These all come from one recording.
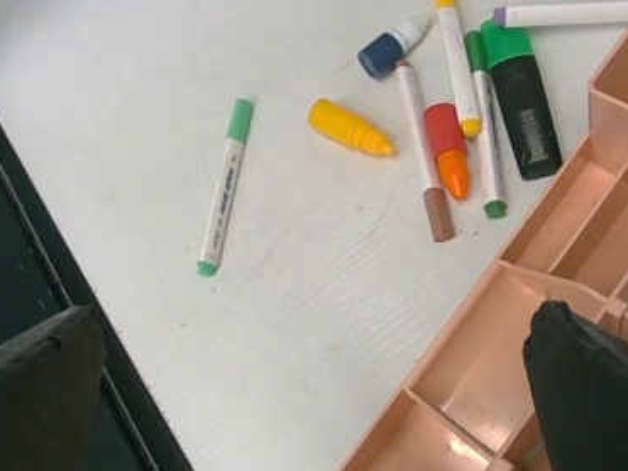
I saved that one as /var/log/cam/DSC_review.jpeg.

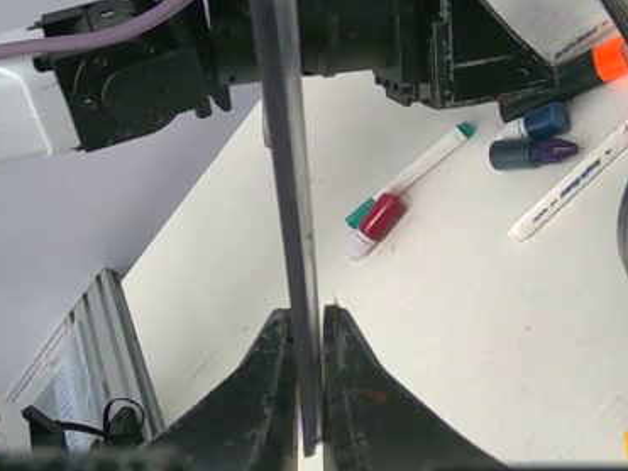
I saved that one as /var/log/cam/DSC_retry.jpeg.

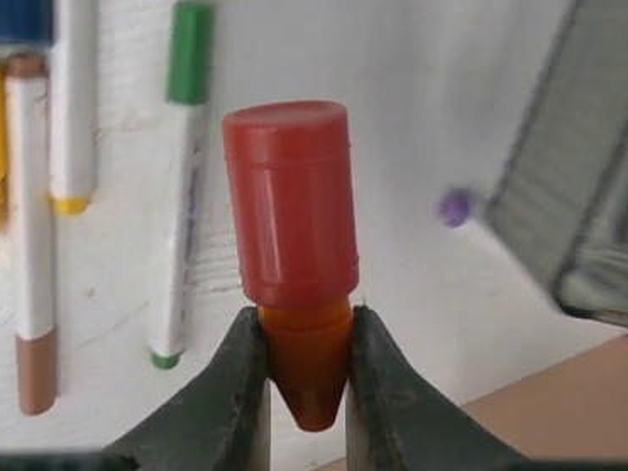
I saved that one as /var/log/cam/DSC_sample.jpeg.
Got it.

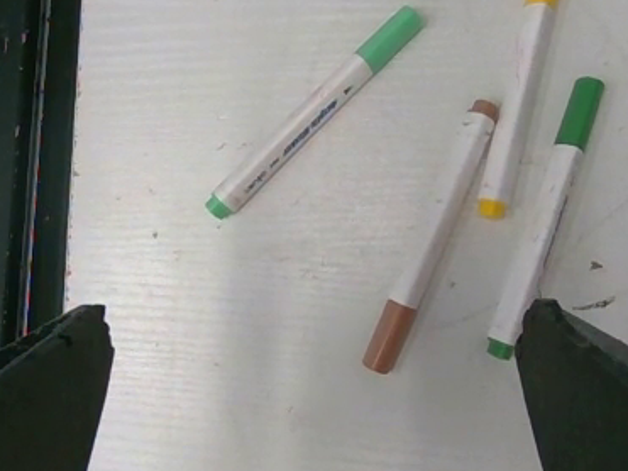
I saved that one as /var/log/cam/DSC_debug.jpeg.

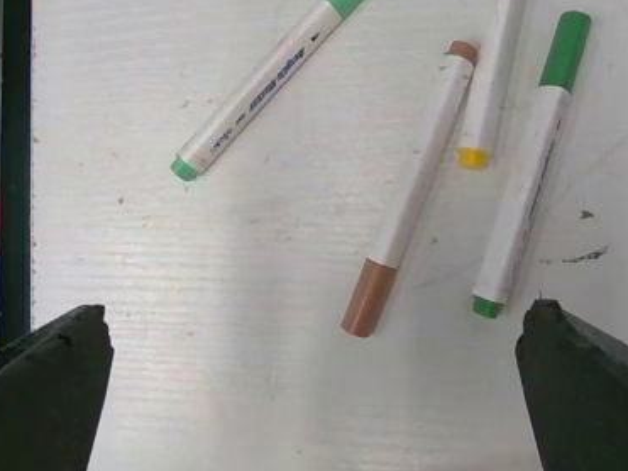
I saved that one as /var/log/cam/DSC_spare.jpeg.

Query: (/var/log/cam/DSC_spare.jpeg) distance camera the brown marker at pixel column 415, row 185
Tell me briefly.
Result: The brown marker at pixel column 415, row 185 sits about 11.3 inches away.
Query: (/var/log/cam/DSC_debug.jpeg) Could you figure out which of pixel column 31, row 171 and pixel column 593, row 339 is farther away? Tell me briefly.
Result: Pixel column 31, row 171 sits farther back.
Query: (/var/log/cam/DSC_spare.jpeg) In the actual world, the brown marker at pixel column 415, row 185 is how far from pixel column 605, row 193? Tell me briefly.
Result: Roughly 3.0 inches in a straight line.
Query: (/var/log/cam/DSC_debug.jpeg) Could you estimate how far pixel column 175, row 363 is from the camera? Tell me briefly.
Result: Approximately 12.8 inches.
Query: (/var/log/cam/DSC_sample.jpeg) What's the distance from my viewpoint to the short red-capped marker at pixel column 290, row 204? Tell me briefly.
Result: Roughly 4.4 inches.
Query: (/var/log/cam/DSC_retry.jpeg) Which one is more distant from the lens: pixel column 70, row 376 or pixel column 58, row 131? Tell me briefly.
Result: Pixel column 70, row 376, by depth.
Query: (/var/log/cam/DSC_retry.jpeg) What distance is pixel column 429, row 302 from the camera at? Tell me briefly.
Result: Depth: 19.9 inches.
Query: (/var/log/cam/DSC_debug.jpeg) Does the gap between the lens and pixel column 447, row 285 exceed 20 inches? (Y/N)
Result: N
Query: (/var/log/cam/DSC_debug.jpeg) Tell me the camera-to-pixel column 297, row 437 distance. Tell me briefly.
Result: I'd estimate 12.5 inches.
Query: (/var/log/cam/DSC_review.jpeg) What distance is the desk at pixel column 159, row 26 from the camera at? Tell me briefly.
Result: About 21.8 inches.
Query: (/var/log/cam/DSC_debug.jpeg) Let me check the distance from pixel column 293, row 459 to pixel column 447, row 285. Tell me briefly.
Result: Looks like 4.0 inches.
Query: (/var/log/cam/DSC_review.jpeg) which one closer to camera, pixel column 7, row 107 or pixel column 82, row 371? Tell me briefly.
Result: Pixel column 82, row 371 is in front.
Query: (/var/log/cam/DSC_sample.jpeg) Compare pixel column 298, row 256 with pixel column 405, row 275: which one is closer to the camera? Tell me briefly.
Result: Pixel column 298, row 256, by the look of it.
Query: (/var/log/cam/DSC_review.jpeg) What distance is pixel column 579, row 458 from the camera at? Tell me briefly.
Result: Pixel column 579, row 458 sits about 4.7 inches away.
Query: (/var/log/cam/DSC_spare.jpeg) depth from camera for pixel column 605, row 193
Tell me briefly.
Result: Its depth is about 11.3 inches.
